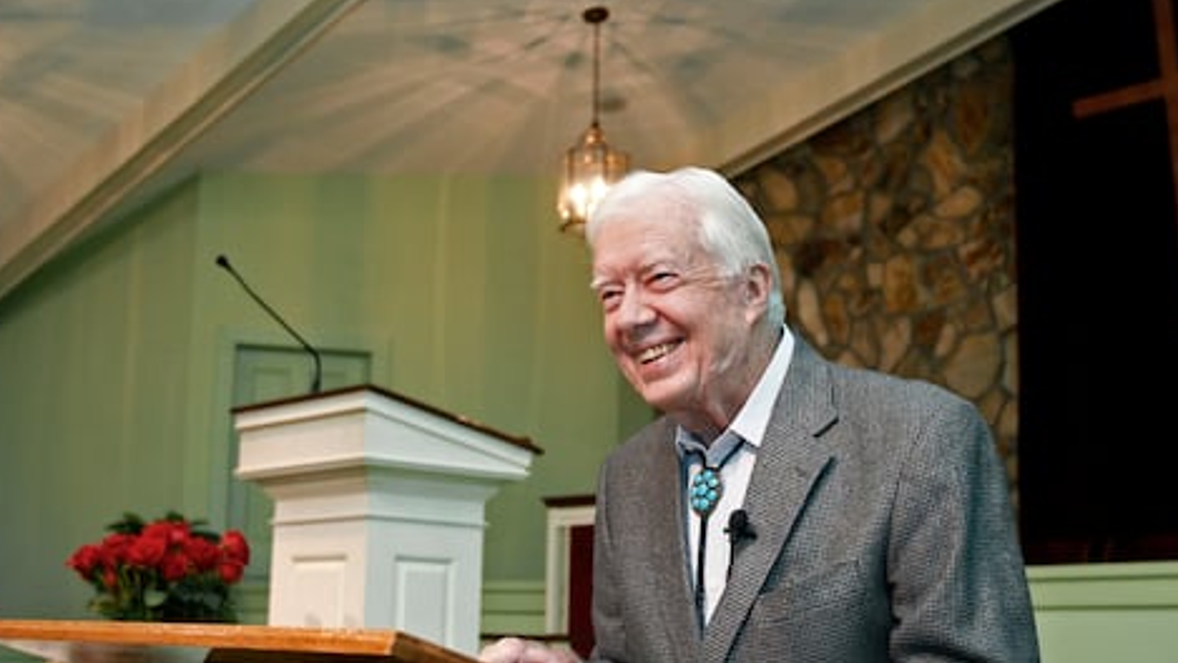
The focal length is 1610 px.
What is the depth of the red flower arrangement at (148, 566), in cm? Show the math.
Endpoints: (67, 563), (249, 563)
Real size ≈ 36.5 cm
Size in pixels = 249 - 67 = 182 px
Distance from the camera = focal length * real size / size in pixels = 1610 * 36.5 / 182 = 322.9 cm
